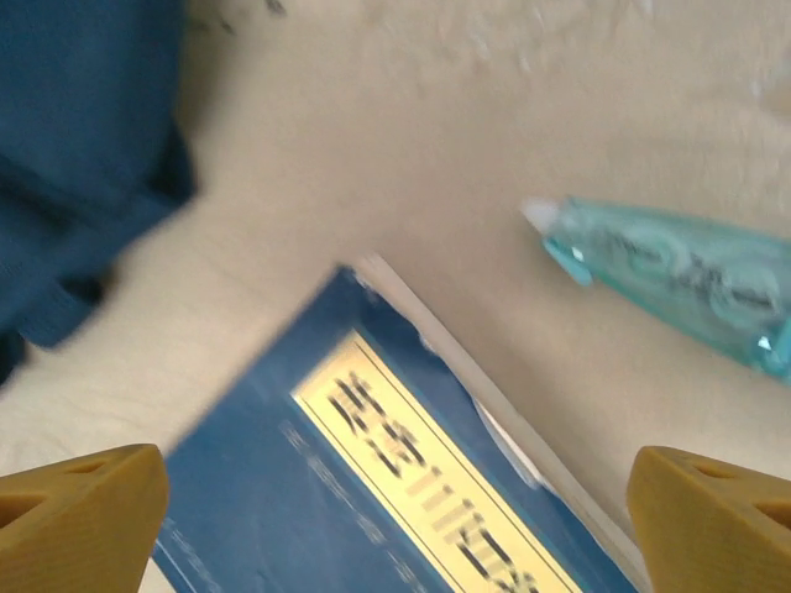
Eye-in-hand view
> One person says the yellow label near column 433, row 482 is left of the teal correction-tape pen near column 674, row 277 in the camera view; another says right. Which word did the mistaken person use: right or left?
right
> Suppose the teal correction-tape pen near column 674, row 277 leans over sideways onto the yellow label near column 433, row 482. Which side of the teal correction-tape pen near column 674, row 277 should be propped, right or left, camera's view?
left
